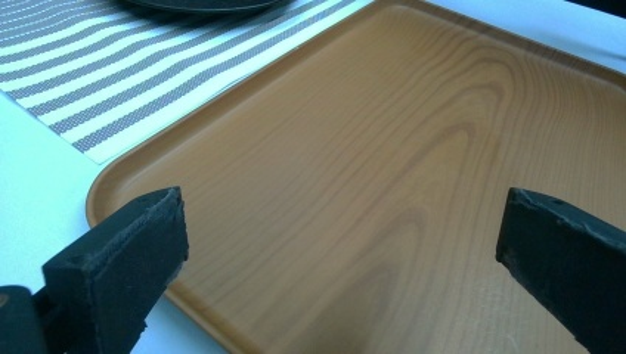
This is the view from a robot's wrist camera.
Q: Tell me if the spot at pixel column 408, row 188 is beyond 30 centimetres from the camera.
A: No
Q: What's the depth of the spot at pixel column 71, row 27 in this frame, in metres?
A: Estimated at 0.262 metres.
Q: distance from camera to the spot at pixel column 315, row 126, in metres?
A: About 0.216 metres from the camera.
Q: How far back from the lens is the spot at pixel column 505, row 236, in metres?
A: About 0.085 metres from the camera.
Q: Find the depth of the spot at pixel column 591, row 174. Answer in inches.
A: Maybe 8.5 inches.
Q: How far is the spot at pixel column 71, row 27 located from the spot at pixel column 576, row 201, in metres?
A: The distance is about 0.395 metres.
